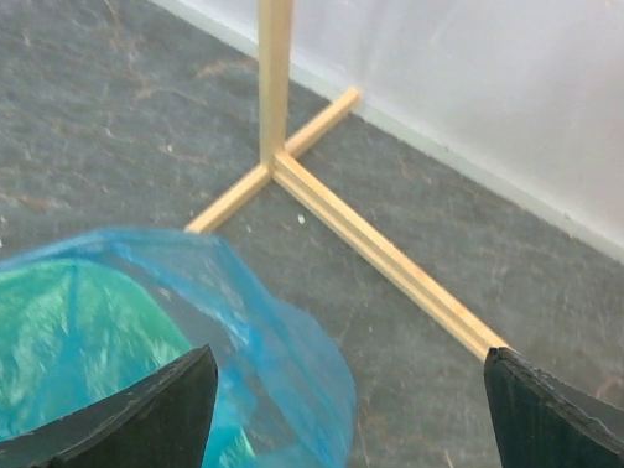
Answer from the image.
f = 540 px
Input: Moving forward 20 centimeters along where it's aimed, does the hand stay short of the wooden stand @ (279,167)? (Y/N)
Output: Y
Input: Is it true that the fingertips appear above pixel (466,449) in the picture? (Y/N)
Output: Y
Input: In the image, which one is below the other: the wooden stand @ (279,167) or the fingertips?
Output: the fingertips
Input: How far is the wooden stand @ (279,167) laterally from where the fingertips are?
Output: left 7.5 centimeters
